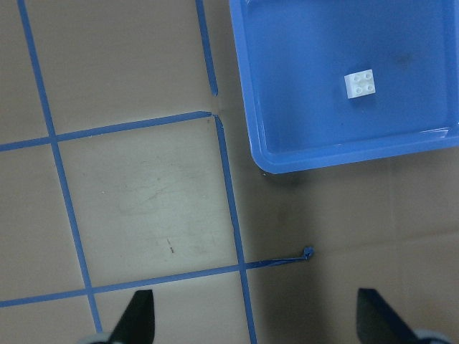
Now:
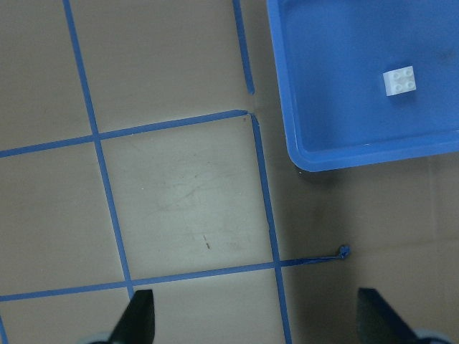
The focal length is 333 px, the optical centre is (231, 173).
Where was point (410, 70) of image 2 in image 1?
[370, 73]
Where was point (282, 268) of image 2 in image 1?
[247, 270]
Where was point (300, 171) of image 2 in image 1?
[264, 173]
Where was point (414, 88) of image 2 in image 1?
[374, 91]
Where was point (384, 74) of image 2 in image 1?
[345, 77]
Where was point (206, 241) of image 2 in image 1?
[170, 246]
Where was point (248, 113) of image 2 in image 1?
[212, 115]
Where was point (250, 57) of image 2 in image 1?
[213, 58]
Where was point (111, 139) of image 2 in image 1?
[69, 141]
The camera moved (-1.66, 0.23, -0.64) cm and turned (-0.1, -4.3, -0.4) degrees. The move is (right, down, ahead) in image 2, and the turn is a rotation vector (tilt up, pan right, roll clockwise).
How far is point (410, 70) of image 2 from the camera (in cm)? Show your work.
Same point in image 1: (370, 73)
Lens distortion: small
With the camera's turn undone = (370, 73) rotated by (0.1, 4.3, 0.4) degrees = (401, 70)
Shift in x = 401 - 410 = -9 px, too small to triangulate
Depth by eye ~ 44.1 cm
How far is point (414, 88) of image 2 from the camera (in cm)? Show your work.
Same point in image 1: (374, 91)
Lens distortion: small
With the camera's turn undone = (374, 91) rotated by (0.1, 4.3, 0.4) degrees = (405, 89)
Shift in x = 405 - 414 = -9 px, too small to triangulate
Depth by eye ~ 44.7 cm
